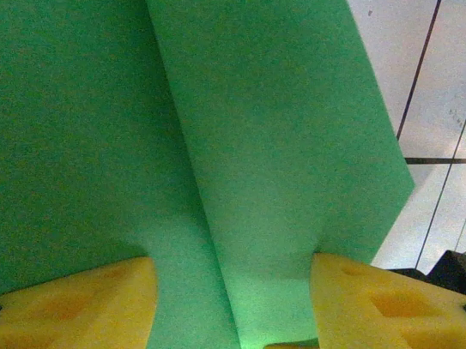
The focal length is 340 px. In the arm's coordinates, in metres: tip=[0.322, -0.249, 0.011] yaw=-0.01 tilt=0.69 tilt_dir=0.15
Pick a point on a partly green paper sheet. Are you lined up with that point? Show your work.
Partly green paper sheet: at (301, 172)
Where the gripper would land if lowered vertically: (224, 266)
Error right in the image ≈ 0.015 m
Error up in the image ≈ 0.028 m
Image right, in the arm's axes = (cos(yaw), sin(yaw)) = (cos(-0.01), sin(-0.01)) = (1.000, -0.010)
Image up, in the arm's axes = (-sin(yaw), cos(yaw)) = (0.010, 1.000)
Move = error right · image right + error up · image up = 0.015 · (1.000, -0.010) + 0.028 · (0.010, 1.000) = (0.015, 0.028) m
Goal = tip + move = (0.322, -0.249) + (0.015, 0.028) = (0.337, -0.221) m
Length of the move = √(0.015² + 0.028²) = 0.032 m
Lined up (within 0.02 m)? 0.032 ≥ 0.02, so no
